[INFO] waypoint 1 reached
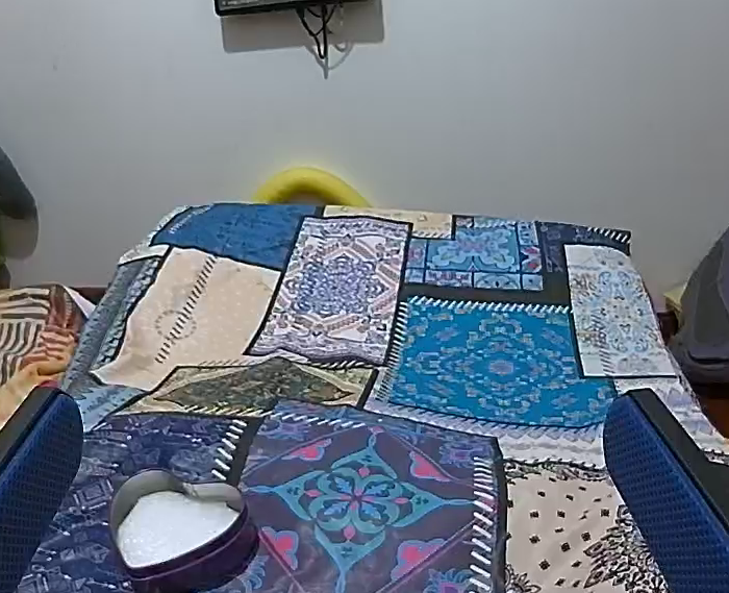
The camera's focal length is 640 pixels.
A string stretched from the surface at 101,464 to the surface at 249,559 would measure 165 mm.
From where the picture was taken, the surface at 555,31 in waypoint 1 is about 1435 mm away.
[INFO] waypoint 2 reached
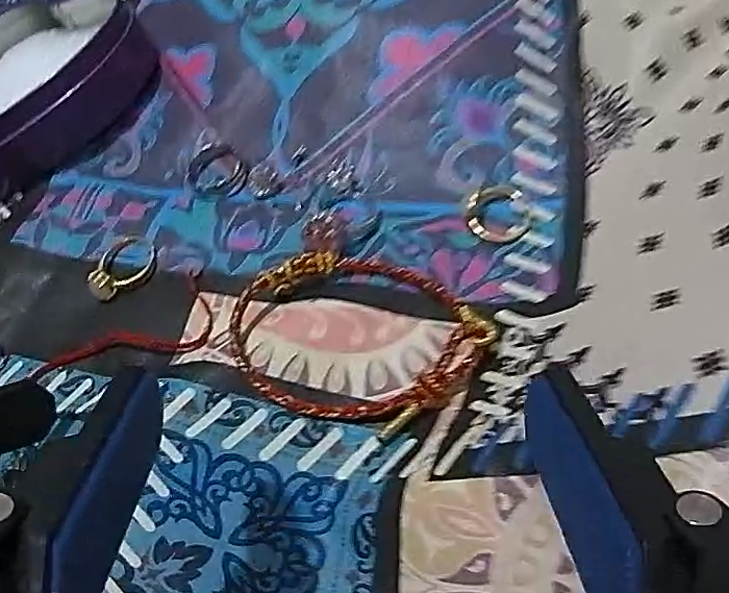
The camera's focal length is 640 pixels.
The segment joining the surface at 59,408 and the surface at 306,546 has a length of 87 mm.
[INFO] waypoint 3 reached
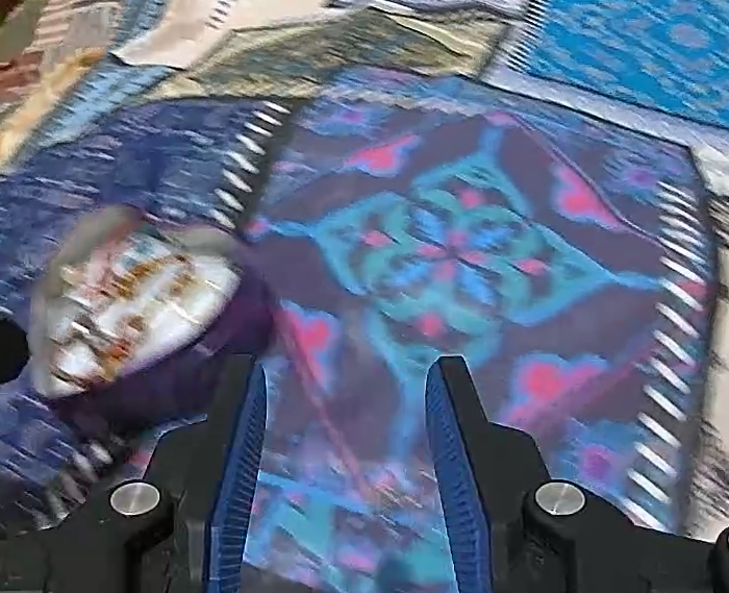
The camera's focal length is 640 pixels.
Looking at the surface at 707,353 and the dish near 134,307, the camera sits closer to the surface at 707,353.
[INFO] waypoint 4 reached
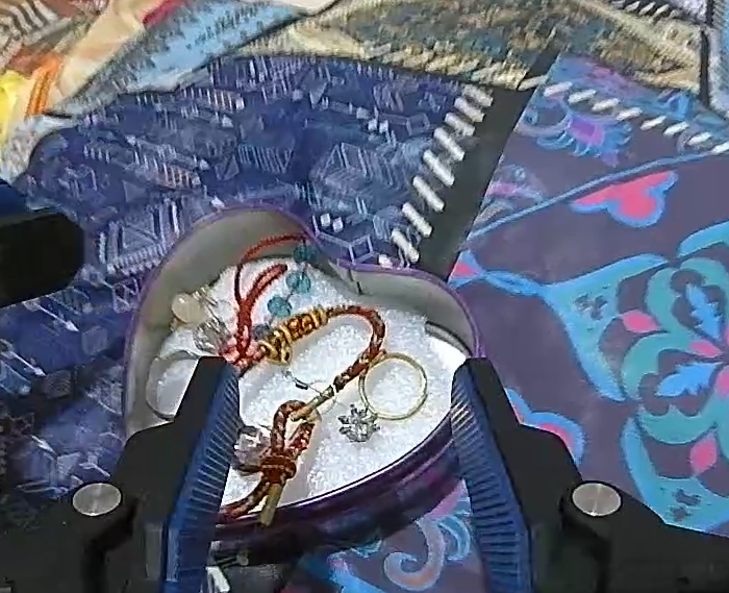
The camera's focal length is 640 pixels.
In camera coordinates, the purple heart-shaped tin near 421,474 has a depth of 156 mm.
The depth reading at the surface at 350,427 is 158 mm.
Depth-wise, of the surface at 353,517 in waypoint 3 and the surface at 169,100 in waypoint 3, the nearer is the surface at 353,517 in waypoint 3.
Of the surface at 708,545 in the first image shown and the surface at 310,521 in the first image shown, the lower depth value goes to the surface at 708,545 in the first image shown.
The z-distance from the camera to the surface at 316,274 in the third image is 259 mm.
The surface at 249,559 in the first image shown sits 416 mm from the camera.
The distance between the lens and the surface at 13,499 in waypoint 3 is 221 mm.
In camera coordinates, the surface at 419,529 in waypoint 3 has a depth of 210 mm.
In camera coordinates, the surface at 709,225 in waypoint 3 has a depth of 239 mm.
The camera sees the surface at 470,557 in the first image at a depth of 408 mm.
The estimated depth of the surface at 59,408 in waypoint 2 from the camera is 179 mm.
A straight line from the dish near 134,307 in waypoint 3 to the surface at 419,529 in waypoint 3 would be 135 mm long.
